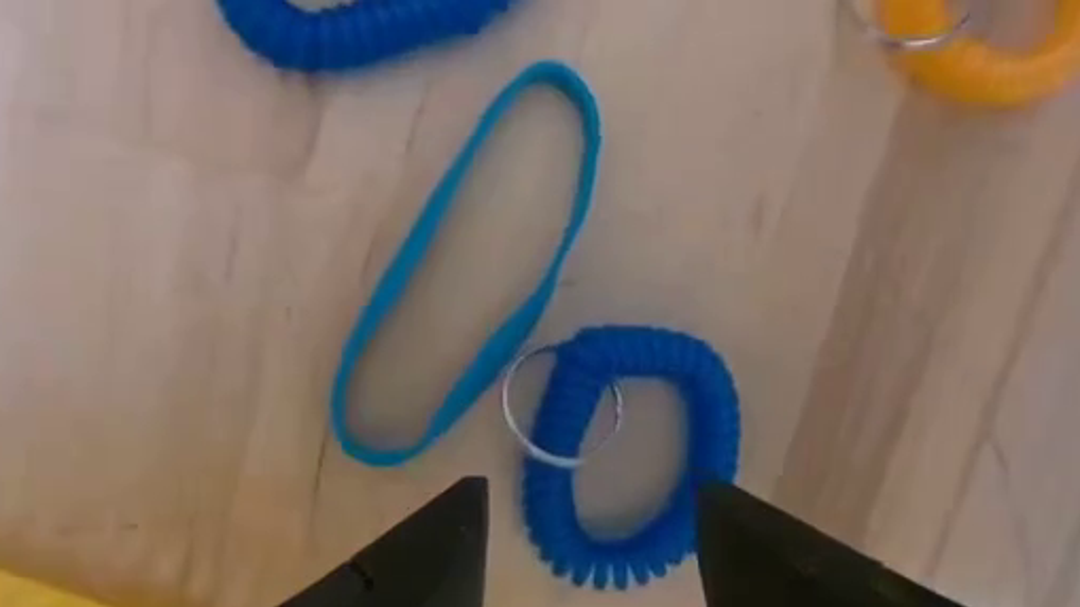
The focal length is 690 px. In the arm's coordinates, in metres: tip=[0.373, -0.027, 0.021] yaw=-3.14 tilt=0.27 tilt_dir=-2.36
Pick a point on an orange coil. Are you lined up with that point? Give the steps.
Orange coil: pixel (981, 75)
Going straight down, the gripper lands at: (568, 455)
Error right in the image ≈ 0.085 m
Error up in the image ≈ 0.076 m
Image right, in the arm's axes = (cos(yaw), sin(yaw)) = (cos(-3.14), sin(-3.14)) = (-1.000, -0.002)
Image up, in the arm's axes = (-sin(yaw), cos(yaw)) = (0.002, -1.000)
Move = error right · image right + error up · image up = 0.085 · (-1.000, -0.002) + 0.076 · (0.002, -1.000) = (-0.085, -0.076) m
New position = tip + move = (0.373, -0.027) + (-0.085, -0.076) = (0.288, -0.103) m
Length of the move = √((-0.085)² + (-0.076)²) = 0.114 m
Lined up (within 0.02 m)? 0.114 ≥ 0.02, so no
